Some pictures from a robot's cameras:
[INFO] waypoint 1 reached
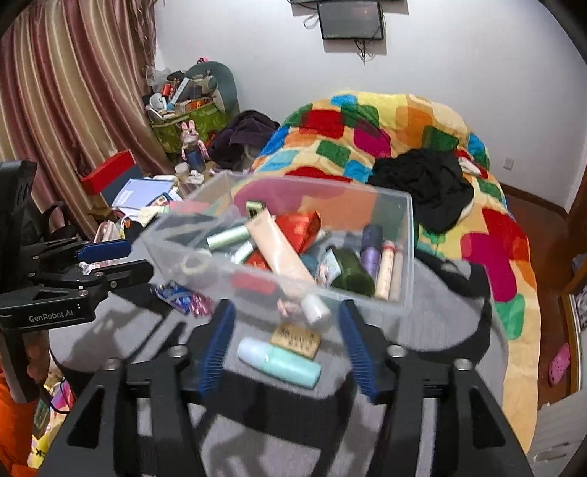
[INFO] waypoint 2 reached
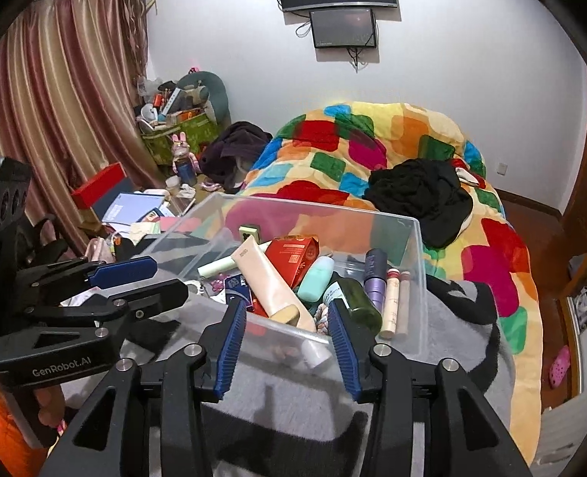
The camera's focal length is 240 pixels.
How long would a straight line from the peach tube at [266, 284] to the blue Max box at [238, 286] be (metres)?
0.038 m
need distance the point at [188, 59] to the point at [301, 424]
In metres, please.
2.254 m
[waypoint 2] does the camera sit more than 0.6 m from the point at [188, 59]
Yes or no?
yes
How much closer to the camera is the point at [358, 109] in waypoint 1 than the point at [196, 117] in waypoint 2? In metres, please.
0.733 m
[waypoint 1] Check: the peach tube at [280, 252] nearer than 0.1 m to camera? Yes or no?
no
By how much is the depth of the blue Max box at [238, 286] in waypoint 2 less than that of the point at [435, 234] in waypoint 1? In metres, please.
0.254 m
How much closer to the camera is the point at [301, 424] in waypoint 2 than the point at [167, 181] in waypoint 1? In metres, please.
0.718 m
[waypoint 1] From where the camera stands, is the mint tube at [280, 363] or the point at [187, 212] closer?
the mint tube at [280, 363]
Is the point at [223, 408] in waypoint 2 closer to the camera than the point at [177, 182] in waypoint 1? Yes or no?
yes
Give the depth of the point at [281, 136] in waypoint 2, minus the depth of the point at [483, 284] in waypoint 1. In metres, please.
0.565 m
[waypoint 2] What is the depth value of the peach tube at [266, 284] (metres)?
0.216 m
